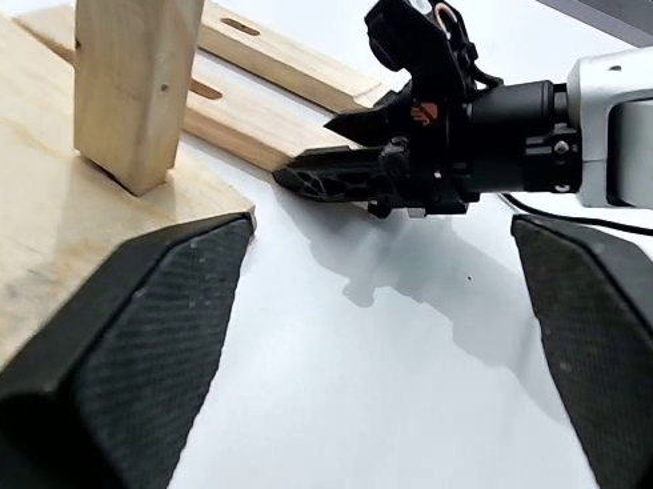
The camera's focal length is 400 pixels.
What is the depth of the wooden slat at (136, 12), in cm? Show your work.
True span ~ 3.6 cm
Edge pixels: (77, 1), (197, 24)
Span in the image = sqrt((197 - 77)**2 + (24 - 1)**2) = 122 px
Distance from the camera = focal length * true span / span in the image = 400 * 3.6 / 122 = 11.8 cm
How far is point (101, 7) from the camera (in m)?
0.120
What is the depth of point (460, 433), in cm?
15.5
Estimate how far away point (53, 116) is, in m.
0.178
